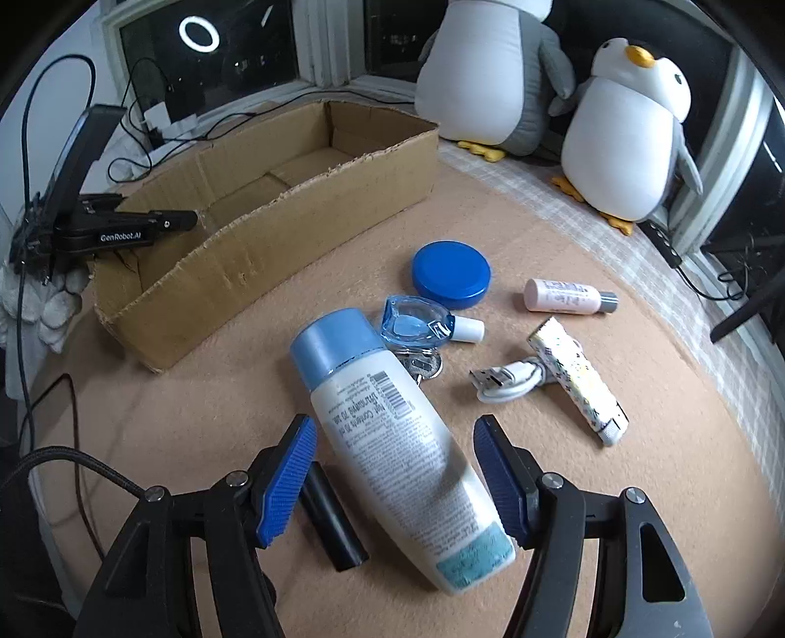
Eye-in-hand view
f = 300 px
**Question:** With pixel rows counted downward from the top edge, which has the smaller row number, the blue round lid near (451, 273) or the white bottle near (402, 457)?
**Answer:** The blue round lid

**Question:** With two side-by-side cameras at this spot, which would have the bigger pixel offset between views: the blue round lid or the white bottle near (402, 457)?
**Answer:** The white bottle

